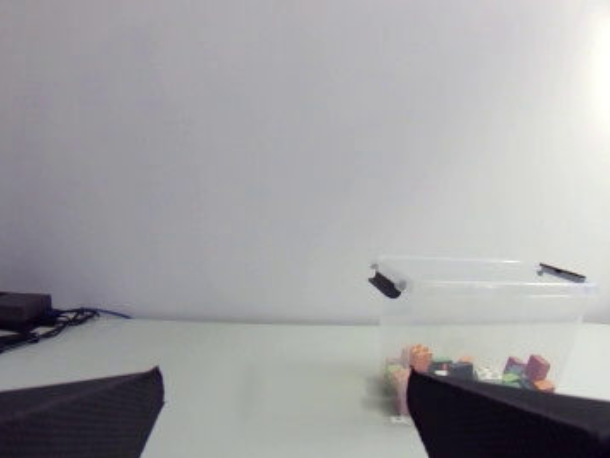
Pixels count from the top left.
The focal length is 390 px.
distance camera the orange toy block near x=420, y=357 401 millimetres
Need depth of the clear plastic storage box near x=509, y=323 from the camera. 386 millimetres
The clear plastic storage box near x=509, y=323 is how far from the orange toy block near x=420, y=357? 113 millimetres
